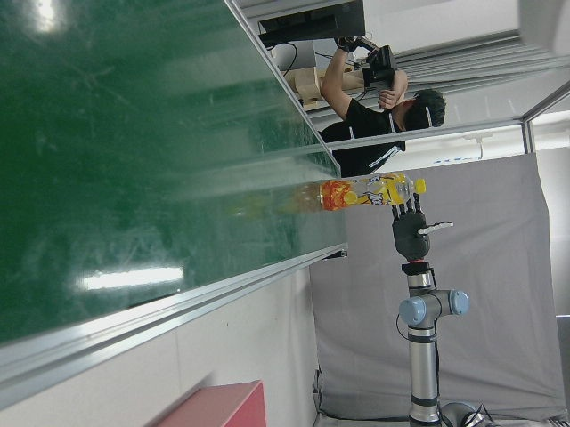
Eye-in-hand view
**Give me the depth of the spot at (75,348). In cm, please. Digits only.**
15.7

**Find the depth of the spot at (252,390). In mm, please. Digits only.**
634

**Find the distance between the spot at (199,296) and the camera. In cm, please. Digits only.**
26.1

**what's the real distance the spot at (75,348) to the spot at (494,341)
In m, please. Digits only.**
1.713

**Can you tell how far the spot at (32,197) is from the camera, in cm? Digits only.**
14.2

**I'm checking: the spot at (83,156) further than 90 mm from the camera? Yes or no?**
yes

